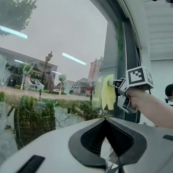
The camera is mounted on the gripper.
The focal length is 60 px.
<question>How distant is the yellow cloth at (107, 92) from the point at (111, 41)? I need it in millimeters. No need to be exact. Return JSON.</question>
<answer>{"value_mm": 713}</answer>
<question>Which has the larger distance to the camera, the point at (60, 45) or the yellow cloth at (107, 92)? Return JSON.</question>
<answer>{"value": "point at (60, 45)"}</answer>
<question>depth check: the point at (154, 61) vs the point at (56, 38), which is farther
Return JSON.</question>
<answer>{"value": "point at (154, 61)"}</answer>
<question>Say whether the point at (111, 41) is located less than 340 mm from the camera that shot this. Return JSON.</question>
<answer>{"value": false}</answer>
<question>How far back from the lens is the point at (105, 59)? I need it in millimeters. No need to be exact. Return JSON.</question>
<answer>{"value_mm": 582}</answer>
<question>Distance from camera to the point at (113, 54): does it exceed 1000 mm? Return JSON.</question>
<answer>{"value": false}</answer>
